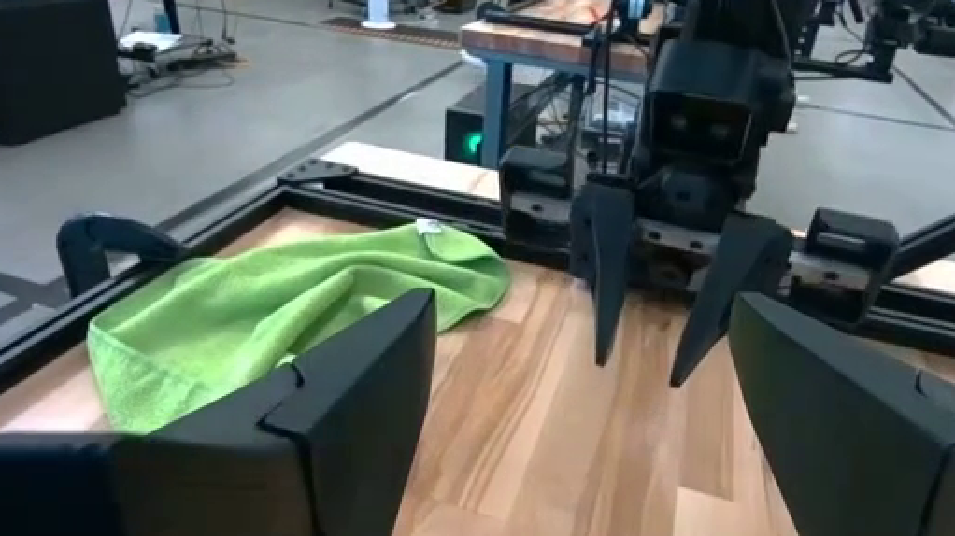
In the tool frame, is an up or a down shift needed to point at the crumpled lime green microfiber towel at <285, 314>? down
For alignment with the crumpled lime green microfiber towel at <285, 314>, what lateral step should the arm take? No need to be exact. left by 18 cm
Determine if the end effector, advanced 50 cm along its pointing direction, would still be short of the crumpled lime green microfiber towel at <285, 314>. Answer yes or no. no
